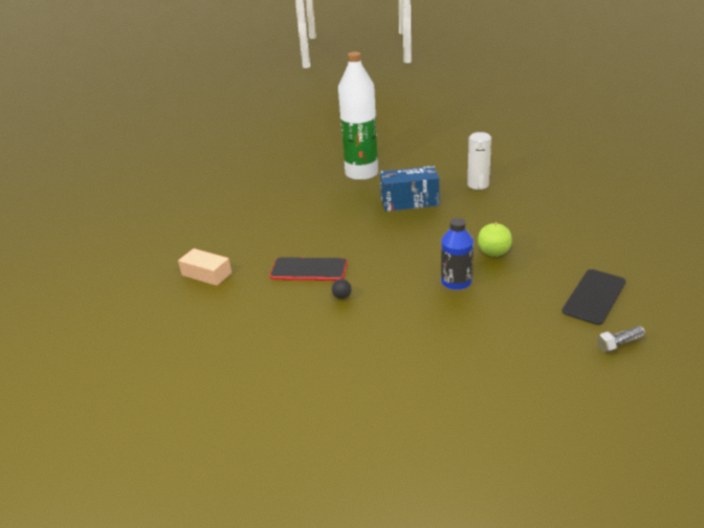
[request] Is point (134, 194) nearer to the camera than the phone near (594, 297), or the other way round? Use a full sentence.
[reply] Looking at the phone near (594, 297) and point (134, 194), what sits nearer the lens is the phone near (594, 297).
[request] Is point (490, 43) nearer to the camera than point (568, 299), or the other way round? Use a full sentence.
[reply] Looking at point (568, 299) and point (490, 43), what sits nearer the lens is point (568, 299).
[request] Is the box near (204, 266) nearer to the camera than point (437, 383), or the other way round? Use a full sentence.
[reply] Looking at point (437, 383) and the box near (204, 266), what sits nearer the lens is point (437, 383).
